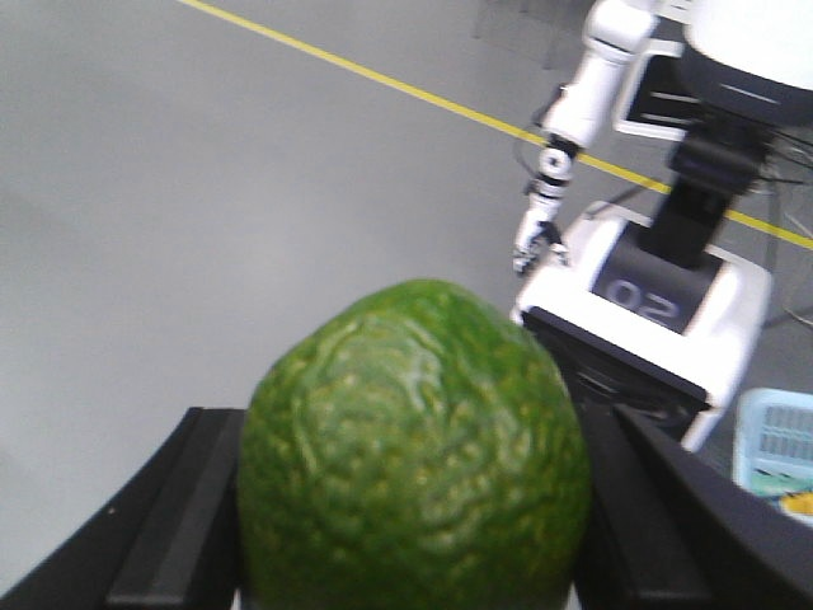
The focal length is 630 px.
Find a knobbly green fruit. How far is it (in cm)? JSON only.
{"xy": [413, 475], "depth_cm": 8.3}
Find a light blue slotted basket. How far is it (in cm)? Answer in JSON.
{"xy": [775, 418], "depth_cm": 120.3}
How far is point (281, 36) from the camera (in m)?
3.065
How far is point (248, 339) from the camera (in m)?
1.619
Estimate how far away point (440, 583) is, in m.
0.082
